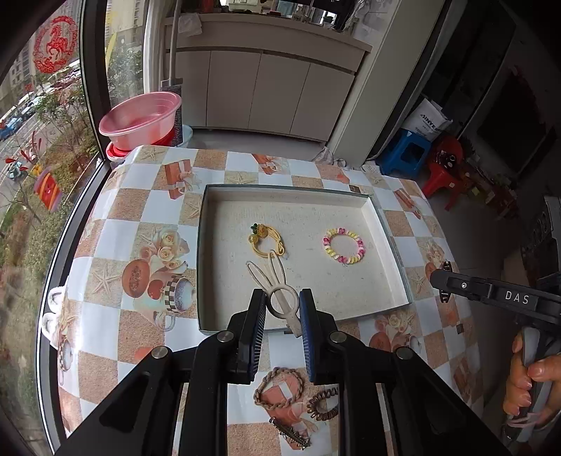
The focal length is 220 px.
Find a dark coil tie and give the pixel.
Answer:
(323, 403)

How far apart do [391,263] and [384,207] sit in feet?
0.49

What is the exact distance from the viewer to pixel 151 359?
2.28 inches

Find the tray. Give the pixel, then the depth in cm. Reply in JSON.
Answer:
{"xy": [207, 225], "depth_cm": 30.4}

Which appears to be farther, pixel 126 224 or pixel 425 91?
pixel 425 91

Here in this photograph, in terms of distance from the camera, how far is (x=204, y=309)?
0.785ft

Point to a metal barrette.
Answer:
(291, 433)

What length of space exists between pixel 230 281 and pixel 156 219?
0.15 meters

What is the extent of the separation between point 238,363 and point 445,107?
69.04 inches

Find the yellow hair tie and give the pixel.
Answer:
[267, 240]

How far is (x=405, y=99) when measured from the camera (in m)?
0.98

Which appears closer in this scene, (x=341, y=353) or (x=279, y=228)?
(x=341, y=353)

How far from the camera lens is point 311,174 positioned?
421mm

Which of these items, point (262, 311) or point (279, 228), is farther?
point (279, 228)

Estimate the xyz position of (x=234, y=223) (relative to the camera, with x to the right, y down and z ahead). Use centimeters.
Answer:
(-7.1, -2.5, 31.6)

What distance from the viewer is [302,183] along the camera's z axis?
0.40 metres

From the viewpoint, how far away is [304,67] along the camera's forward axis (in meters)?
0.91

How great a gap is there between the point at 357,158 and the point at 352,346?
4.944 ft

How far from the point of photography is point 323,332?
84 mm

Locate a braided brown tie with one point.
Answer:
(279, 388)

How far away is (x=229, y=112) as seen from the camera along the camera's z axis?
112.4 cm

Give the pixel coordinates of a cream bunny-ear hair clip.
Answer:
(272, 281)

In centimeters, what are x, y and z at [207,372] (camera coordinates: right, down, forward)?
(-2.3, 4.2, 5.6)
